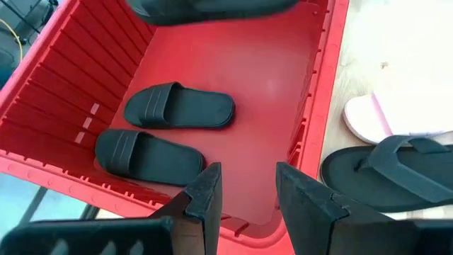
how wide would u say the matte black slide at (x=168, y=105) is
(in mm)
about 95 mm
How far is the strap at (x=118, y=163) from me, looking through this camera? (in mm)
about 419 mm
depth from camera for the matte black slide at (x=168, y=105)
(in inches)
about 18.0 in
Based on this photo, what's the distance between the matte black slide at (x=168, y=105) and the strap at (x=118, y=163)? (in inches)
about 5.6 in
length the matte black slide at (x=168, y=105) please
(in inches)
about 9.2 in
